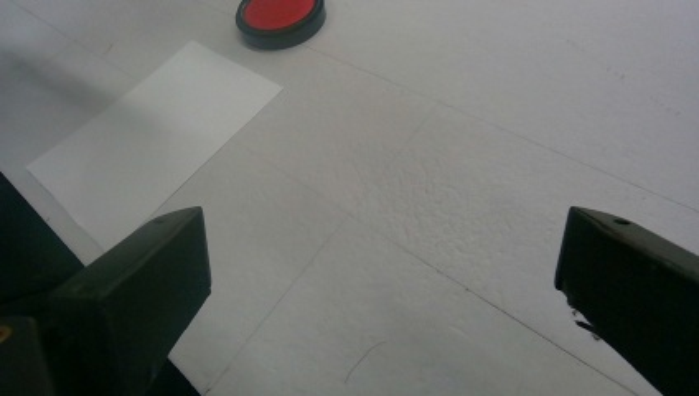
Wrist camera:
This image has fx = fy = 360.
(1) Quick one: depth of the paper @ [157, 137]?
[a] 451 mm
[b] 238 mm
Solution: b
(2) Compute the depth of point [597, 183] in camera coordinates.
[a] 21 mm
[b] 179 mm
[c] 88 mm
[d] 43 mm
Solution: b
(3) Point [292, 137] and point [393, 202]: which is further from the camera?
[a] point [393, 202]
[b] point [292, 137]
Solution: b
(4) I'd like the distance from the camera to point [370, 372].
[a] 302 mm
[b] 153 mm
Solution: b
